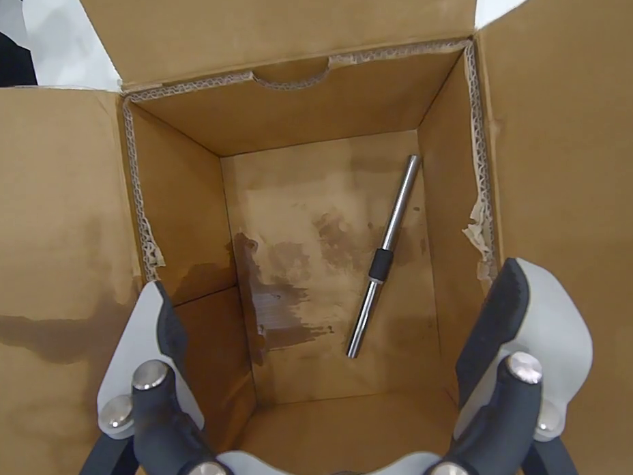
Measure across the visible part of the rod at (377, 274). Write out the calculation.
Actual size: about 22.6 cm
Endpoints: (351, 358), (416, 155)
Size in pixels = sqrt((416 - 351)^2 + (358 - 155)^2) = 213 px
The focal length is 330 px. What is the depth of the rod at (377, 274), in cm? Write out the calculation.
Distance = focal length * actual size / size in pixels = 330 * 22.6 / 213 = 35.0 cm
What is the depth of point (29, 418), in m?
0.19
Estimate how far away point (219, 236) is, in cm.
33.7
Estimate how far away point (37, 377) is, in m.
0.19
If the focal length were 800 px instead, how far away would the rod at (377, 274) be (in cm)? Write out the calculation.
Distance = focal length * actual size / size in pixels = 800 * 22.6 / 213 = 84.9 cm
